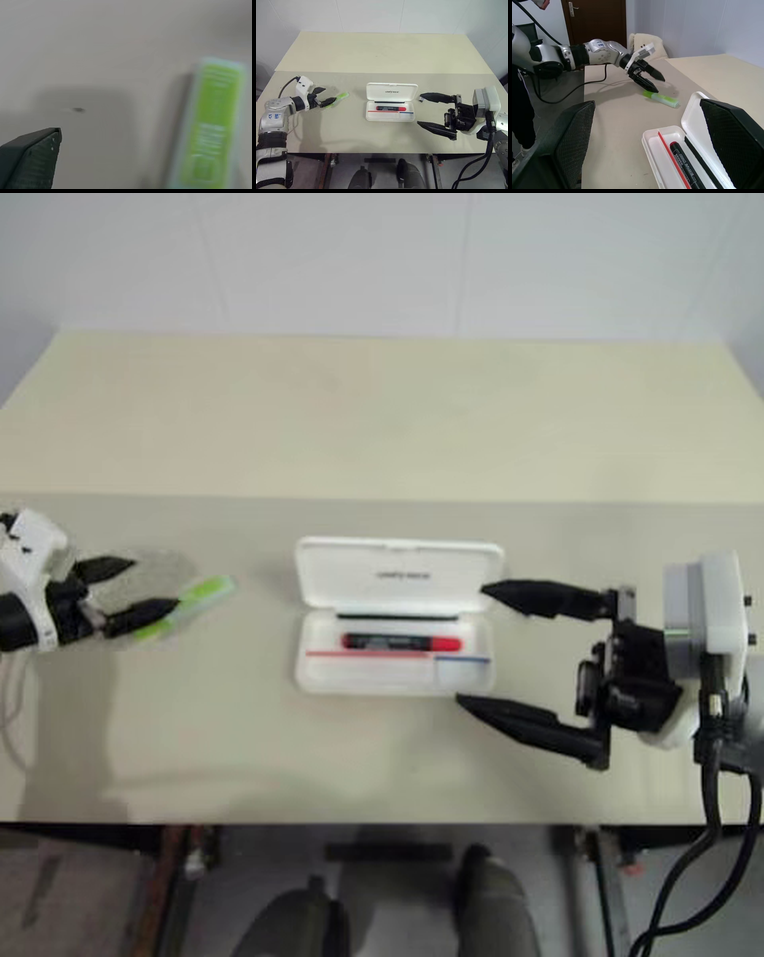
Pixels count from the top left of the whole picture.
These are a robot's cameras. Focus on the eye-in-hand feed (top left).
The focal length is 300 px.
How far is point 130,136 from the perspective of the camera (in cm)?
13.3

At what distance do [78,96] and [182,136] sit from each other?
0.182 ft

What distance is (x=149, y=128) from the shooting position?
13.5 centimetres

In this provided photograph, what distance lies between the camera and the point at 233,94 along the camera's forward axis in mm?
134

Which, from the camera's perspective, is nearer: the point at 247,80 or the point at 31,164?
the point at 31,164

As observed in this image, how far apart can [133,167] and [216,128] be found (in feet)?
0.126

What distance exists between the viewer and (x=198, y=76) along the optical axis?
0.462ft

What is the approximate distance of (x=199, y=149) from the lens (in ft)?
0.387

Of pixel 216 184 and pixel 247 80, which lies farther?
pixel 247 80

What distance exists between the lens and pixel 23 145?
7.7 cm

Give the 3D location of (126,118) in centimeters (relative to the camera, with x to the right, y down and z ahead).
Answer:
(0.0, 1.1, 14.0)

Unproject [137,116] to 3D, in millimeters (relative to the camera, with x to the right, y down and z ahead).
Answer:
(5, 10, 139)

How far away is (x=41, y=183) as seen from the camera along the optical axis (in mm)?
83

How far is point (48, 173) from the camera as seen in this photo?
0.298 ft

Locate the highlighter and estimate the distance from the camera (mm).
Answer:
(202, 188), 107 mm

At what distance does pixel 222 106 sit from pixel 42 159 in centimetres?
8.2

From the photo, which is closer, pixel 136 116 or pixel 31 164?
pixel 31 164

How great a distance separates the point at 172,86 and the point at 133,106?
22mm
